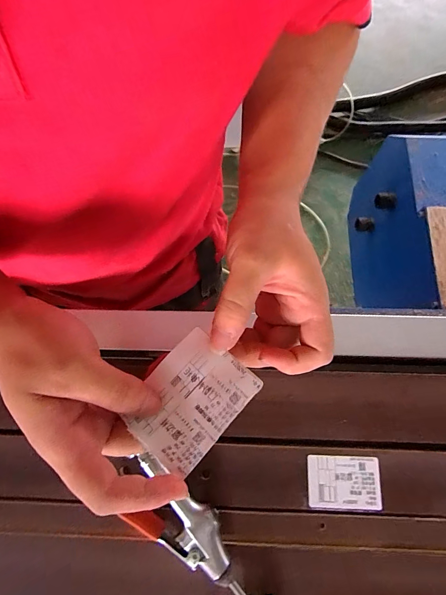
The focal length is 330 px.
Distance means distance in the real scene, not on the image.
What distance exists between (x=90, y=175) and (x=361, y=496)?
1.061 ft

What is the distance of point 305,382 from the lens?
0.30 m

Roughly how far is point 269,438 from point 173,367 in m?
0.12

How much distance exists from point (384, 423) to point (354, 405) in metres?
0.03

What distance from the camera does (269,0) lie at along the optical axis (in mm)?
173

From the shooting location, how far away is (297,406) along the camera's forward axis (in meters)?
0.29

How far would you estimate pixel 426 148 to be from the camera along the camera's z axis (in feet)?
1.89

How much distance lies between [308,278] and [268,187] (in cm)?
7.4

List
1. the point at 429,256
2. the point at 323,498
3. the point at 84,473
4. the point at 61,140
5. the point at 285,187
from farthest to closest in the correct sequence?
the point at 429,256, the point at 323,498, the point at 285,187, the point at 61,140, the point at 84,473

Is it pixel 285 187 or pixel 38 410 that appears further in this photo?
pixel 285 187

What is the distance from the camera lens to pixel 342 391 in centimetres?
29.8

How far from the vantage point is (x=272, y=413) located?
0.29 meters

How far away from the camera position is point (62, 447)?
0.17 m

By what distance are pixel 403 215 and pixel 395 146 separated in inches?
5.54

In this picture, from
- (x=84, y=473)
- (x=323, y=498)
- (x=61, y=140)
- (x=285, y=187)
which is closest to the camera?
(x=84, y=473)

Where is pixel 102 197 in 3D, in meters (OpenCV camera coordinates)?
(-0.086, -0.071, 0.232)

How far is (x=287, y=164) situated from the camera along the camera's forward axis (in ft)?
0.81

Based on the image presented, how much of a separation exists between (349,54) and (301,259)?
21.1cm

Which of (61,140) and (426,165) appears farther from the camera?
(426,165)

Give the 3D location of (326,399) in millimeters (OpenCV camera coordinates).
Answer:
(93, 92, 295)

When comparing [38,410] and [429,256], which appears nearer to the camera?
[38,410]

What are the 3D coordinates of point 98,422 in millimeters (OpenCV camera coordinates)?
(-73, 74, 190)

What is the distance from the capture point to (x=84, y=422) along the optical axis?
17.8 centimetres
